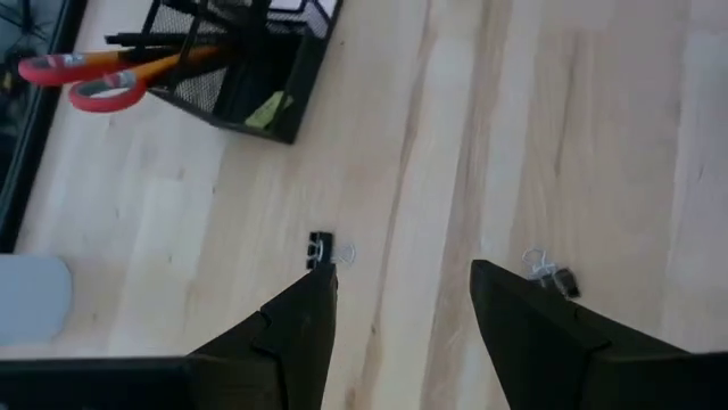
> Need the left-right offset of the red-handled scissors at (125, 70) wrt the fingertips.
18.9cm left to line up with the red-handled scissors at (125, 70).
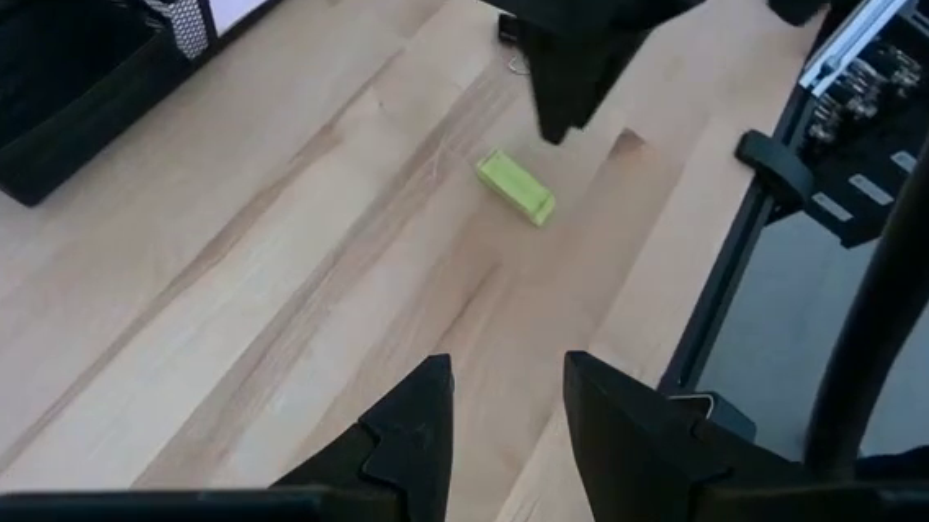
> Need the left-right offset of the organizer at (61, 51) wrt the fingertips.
20.9cm left to line up with the organizer at (61, 51).
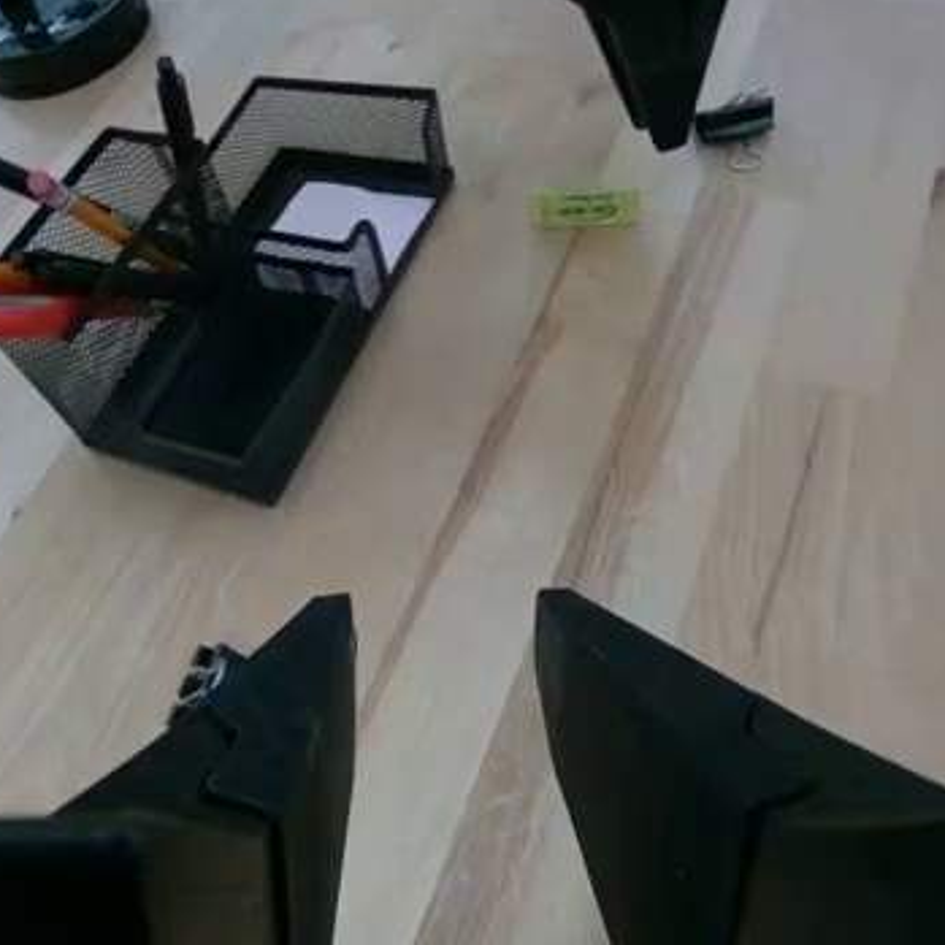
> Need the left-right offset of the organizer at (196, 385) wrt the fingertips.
8.5cm left to line up with the organizer at (196, 385).
